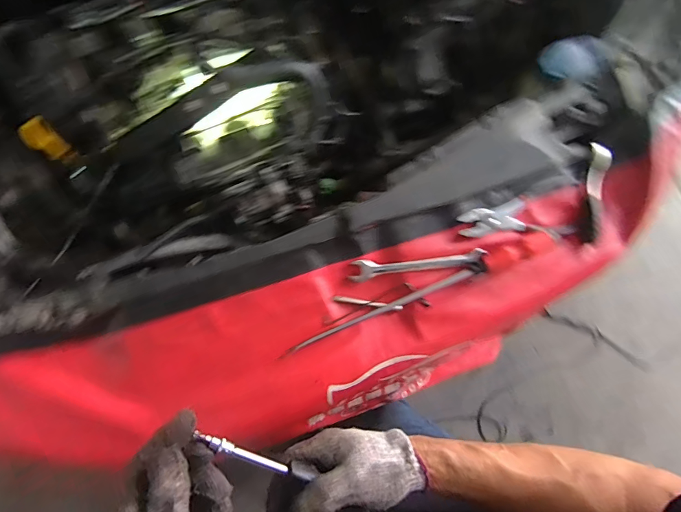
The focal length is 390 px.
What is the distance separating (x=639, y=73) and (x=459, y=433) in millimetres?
1173

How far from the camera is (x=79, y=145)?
65.8cm

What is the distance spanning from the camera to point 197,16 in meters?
0.653

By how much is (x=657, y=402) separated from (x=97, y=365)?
1.961 m

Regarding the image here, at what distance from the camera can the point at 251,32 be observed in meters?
0.645

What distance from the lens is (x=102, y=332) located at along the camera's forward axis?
521 mm

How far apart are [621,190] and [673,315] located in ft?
4.582

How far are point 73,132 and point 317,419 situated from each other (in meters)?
0.634

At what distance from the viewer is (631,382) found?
1569mm

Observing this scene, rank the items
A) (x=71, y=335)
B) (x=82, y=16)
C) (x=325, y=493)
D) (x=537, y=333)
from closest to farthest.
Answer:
(x=325, y=493), (x=71, y=335), (x=82, y=16), (x=537, y=333)

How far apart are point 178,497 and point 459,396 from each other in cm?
130.9

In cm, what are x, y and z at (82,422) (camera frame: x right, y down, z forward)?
(-35.7, 23.0, 50.6)

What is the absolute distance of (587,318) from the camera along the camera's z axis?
1.566 metres

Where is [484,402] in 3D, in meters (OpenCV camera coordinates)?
(0.533, 0.547, 1.445)

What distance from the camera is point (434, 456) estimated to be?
13.89 inches

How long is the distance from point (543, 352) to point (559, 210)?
1094 millimetres

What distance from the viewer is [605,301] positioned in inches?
62.91

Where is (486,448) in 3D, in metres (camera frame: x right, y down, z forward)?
(0.139, 0.183, 0.367)

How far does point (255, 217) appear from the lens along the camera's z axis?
0.726m

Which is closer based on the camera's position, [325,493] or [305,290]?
[325,493]

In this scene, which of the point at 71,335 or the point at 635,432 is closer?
the point at 71,335

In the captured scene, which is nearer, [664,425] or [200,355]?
[200,355]

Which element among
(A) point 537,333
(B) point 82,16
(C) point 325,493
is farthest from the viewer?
(A) point 537,333
